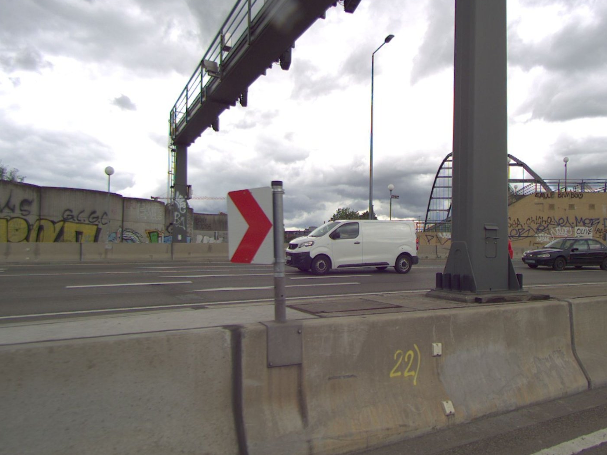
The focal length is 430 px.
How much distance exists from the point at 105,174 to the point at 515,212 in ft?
87.2

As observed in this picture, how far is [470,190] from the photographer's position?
441cm

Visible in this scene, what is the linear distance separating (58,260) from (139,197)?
11887 millimetres

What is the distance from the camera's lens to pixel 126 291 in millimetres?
9741

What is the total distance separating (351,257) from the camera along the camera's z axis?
1485 centimetres

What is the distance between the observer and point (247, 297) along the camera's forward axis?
30.1 ft

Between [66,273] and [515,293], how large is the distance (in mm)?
13017

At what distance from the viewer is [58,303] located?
27.2ft

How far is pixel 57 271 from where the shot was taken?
1360 cm

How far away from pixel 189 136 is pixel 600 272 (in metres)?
17.9

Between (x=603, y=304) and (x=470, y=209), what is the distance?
186 cm

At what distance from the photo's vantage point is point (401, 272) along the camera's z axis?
1468 centimetres

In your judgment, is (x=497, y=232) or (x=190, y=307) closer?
(x=497, y=232)

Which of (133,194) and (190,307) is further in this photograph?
(133,194)

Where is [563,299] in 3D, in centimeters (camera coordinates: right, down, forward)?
(270, 72, 427)

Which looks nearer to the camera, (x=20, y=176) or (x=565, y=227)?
(x=20, y=176)

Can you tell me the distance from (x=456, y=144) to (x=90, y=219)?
24254 mm

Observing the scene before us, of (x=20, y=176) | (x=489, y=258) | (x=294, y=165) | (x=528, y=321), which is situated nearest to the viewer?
(x=294, y=165)

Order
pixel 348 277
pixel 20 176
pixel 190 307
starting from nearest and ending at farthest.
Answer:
pixel 190 307, pixel 348 277, pixel 20 176

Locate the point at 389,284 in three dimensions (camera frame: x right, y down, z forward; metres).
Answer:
(2.39, 1.51, 11.68)

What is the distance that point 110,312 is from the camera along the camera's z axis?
7.51 meters

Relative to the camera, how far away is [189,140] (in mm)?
20374

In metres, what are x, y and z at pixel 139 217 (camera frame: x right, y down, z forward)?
(-10.61, -0.61, 28.51)
